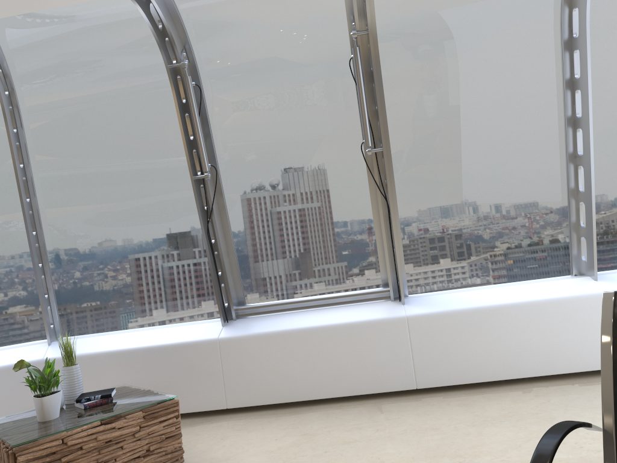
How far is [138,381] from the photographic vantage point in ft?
14.6

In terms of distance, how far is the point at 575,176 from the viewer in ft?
14.3

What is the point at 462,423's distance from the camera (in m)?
3.45

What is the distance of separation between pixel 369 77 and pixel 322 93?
393 millimetres

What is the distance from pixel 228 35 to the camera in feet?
13.8

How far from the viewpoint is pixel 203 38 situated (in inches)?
166

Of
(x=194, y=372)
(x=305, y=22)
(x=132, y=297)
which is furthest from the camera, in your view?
(x=132, y=297)

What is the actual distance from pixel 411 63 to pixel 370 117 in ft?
1.87

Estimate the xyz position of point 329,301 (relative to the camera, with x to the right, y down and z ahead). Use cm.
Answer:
(19, 61, 462)

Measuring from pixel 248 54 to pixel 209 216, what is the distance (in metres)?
1.34

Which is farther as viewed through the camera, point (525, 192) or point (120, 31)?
point (525, 192)

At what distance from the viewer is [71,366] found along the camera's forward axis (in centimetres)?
367

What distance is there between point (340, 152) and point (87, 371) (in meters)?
2.81

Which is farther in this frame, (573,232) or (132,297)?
(132,297)

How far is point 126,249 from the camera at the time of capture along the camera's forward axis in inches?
190

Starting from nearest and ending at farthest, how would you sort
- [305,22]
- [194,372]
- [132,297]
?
[305,22] → [194,372] → [132,297]

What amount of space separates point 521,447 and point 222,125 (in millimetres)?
3202

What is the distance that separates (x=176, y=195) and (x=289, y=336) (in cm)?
157

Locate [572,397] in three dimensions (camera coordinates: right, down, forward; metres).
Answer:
(1.81, 1.14, 3.67)

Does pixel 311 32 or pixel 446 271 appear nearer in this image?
pixel 311 32

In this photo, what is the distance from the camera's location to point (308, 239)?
4675 millimetres

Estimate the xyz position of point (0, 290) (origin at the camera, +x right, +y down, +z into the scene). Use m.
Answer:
(-2.76, 0.53, 4.80)

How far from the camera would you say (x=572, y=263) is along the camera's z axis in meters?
4.54
